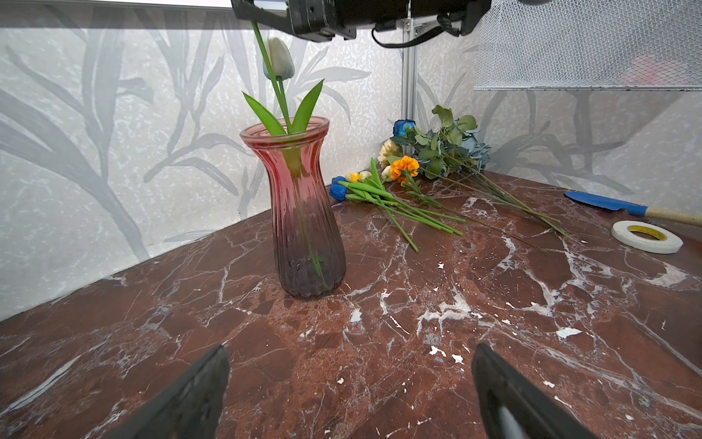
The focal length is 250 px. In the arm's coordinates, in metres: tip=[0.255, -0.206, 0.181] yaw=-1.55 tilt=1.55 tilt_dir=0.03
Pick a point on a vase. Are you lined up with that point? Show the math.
Vase: pixel (310, 256)
Where the gripper would land if it went straight down: below the image
Offset right in the image ≈ -0.058 m
Offset up in the image ≈ 0.205 m
Image right, in the arm's axes = (cos(yaw), sin(yaw)) = (cos(-1.55), sin(-1.55)) = (0.021, -1.000)
Image up, in the arm's axes = (-sin(yaw), cos(yaw)) = (1.000, 0.021)
Move = offset right × image right + offset up × image up = -0.058 × (0.021, -1.000) + 0.205 × (1.000, 0.021) = (0.204, 0.062) m
Target = tip + move = (0.255, -0.206) + (0.204, 0.062) = (0.459, -0.144) m
Length of the move = √(0.204² + 0.062²) = 0.213 m
Lined up (within 0.02 m)? 0.213 ≥ 0.02, so no
